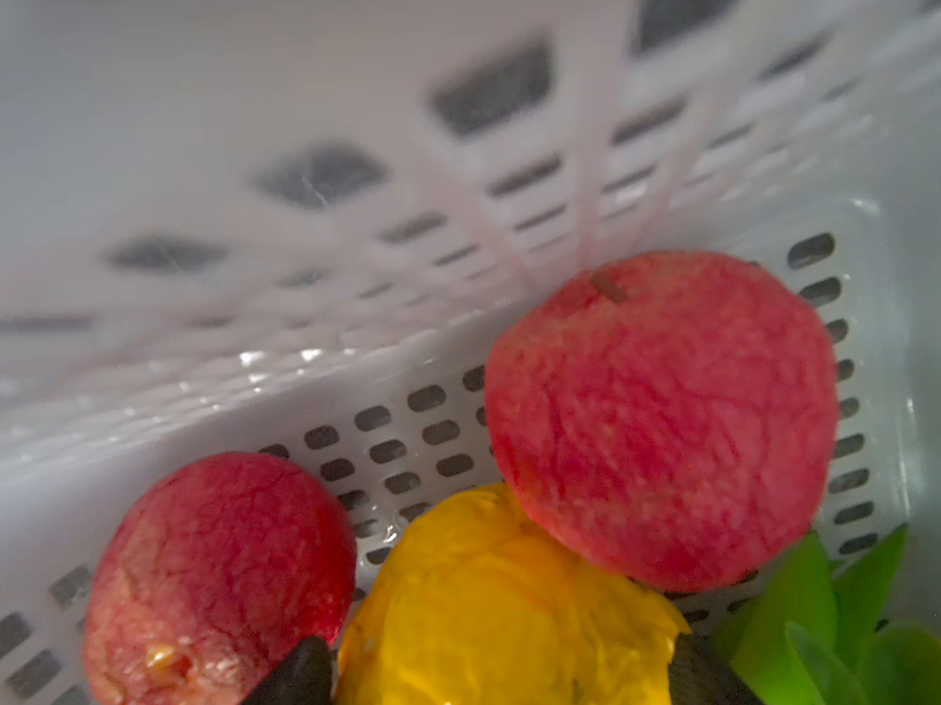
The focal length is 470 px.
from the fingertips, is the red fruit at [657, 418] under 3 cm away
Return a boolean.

False

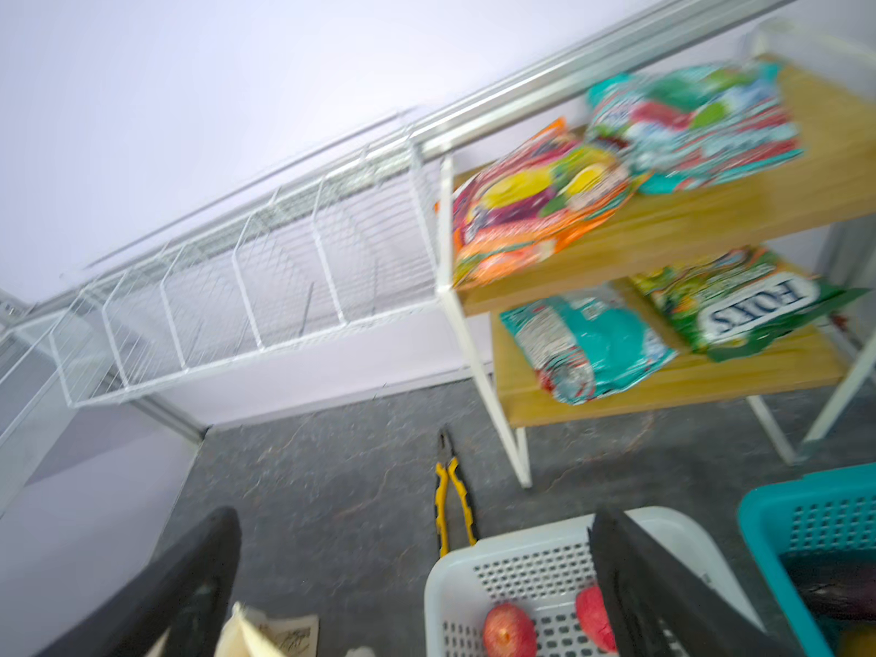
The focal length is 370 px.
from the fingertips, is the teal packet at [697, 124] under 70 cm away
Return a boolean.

True

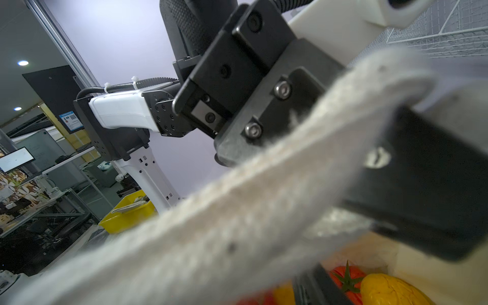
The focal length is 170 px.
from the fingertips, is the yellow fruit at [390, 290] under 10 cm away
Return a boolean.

False

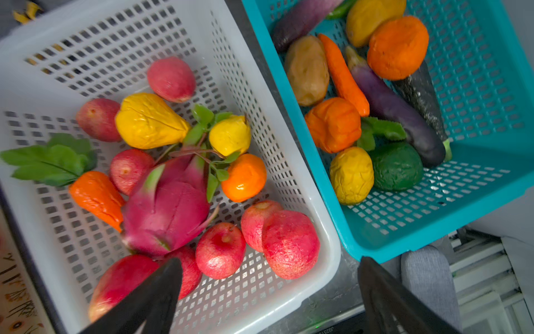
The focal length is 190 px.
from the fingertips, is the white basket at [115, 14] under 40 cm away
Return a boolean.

True

